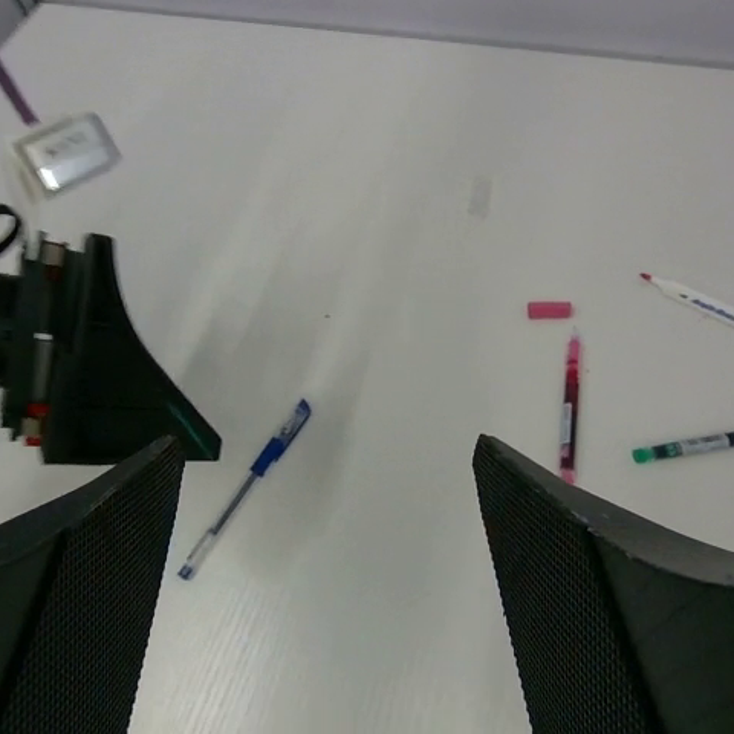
Operator: Considering only straight-line distance, is the red pen seen at (572, 366) more than 100 mm from the gripper's fingertips?
Robot: Yes.
Operator: If the robot picked up the green pen seen at (733, 439), would it need to carry it left or right to reach the red pen seen at (572, 366)?
Robot: Left.
Operator: Going from the blue pen seen at (291, 428) to the red pen seen at (572, 366), what are the camera-frame left/right, up/down and forward/back distances?
Robot: Right: 204 mm, up: 45 mm, forward: 0 mm.
